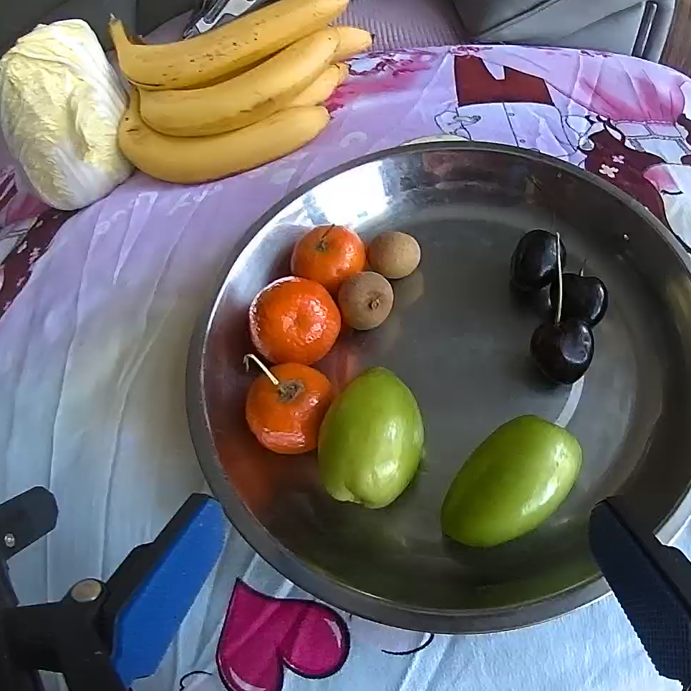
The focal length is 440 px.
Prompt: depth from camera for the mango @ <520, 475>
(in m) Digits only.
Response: 0.139

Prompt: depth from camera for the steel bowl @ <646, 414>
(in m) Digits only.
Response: 0.173

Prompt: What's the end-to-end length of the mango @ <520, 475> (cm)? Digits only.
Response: 5.3

